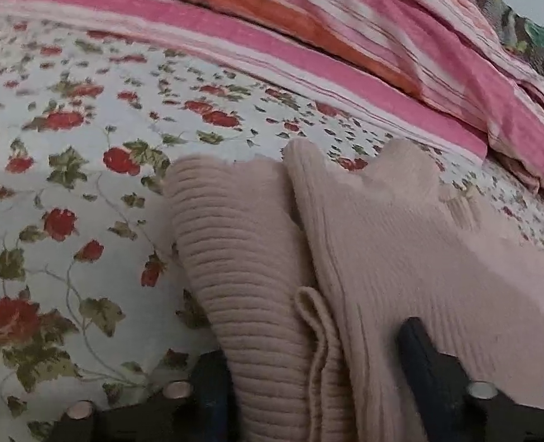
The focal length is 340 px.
How much distance separates the camera from pixel (287, 98)? A rough figure will do. Write numbers in words.
Thirty centimetres
How much distance separates the camera from pixel (42, 197)? A rough figure will do. Write numbers in words.
Eleven centimetres
How much distance separates the camera from pixel (370, 99)? A rough figure will do. Write numbers in words.
Thirty-five centimetres
How much distance separates the camera from pixel (81, 254)? A rough figure will do. Write numbers in words.
Eleven centimetres
